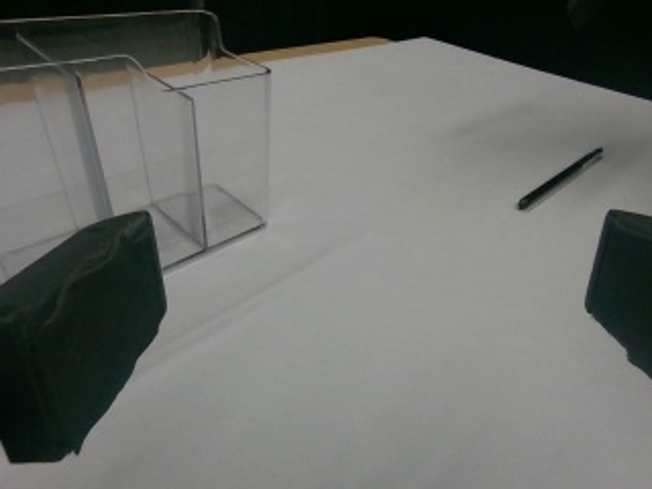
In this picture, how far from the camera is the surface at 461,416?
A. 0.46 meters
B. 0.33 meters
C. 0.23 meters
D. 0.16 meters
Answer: D.
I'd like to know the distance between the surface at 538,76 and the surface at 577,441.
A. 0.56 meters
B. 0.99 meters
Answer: A.
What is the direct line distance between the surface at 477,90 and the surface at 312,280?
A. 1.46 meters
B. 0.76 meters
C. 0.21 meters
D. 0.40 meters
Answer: D.
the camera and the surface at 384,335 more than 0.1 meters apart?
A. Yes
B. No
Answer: A.
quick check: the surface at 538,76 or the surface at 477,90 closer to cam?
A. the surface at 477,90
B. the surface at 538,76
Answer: A.
